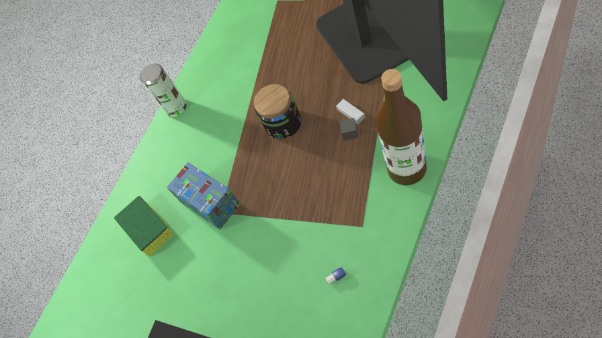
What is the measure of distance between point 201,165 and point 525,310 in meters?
0.98

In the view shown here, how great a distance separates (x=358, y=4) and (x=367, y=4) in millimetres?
17

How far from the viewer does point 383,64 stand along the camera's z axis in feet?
4.35

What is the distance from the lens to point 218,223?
1.23 metres

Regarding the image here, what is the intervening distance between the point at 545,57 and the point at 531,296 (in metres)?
1.06

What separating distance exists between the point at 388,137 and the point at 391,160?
84 mm

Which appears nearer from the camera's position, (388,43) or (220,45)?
(388,43)

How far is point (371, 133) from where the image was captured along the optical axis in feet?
4.15

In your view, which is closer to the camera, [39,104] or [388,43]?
[388,43]

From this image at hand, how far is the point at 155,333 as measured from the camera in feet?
3.35

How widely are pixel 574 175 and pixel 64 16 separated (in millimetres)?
2103

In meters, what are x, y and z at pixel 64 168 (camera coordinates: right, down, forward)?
(-0.861, -0.001, 2.287)

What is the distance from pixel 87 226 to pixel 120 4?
101.0cm

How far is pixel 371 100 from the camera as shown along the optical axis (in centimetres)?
130.2

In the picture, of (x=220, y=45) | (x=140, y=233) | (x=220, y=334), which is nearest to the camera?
(x=220, y=334)

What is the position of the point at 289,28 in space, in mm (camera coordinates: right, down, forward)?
(-27, -324, 1445)

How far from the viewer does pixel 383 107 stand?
101.9 cm

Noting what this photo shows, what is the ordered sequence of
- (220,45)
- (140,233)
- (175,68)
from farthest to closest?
(175,68) > (220,45) > (140,233)

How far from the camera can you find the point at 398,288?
1.11 meters

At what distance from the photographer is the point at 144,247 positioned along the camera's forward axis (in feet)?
4.00

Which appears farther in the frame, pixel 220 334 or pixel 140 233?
pixel 140 233

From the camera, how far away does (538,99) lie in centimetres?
92.5

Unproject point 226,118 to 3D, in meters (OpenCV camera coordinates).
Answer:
(-0.162, -0.111, 1.367)
